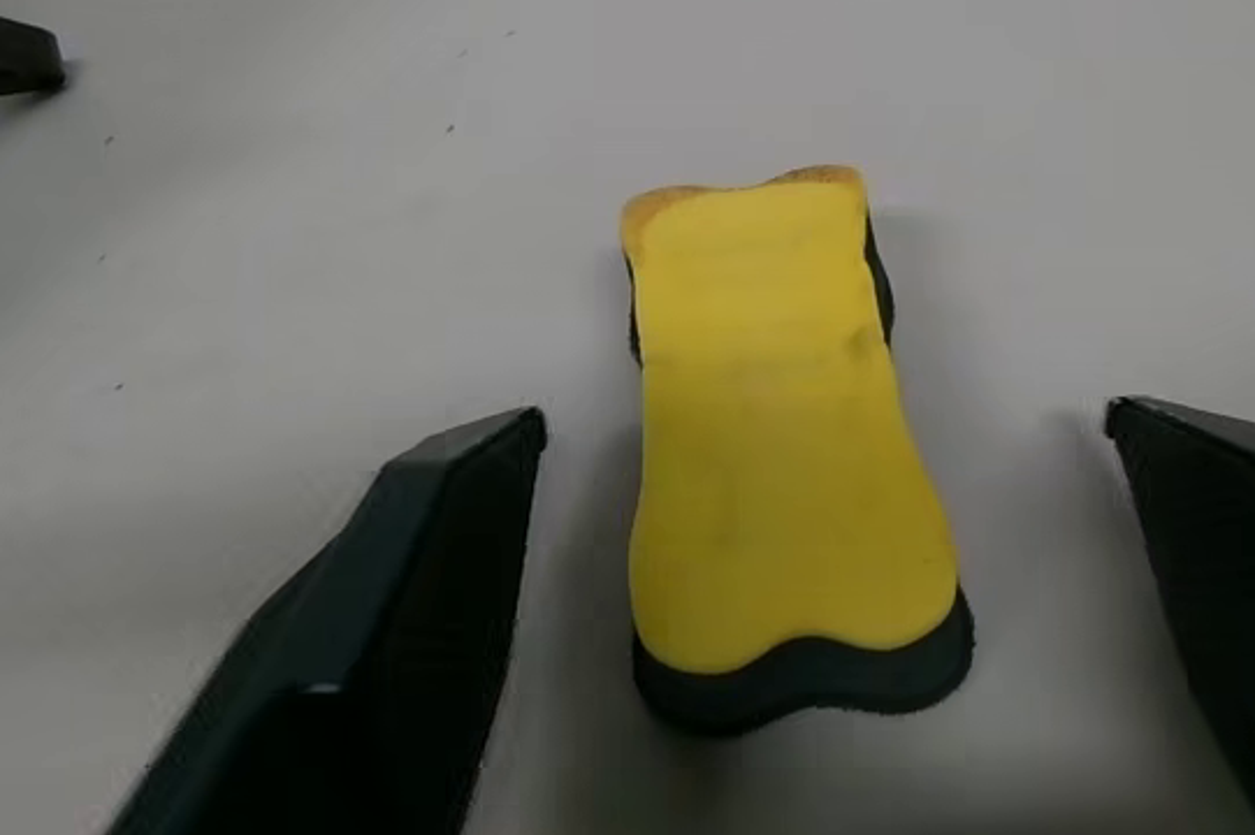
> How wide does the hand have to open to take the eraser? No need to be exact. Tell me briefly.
Roughly 3 cm.
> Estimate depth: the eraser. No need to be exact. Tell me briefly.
About 10 cm.
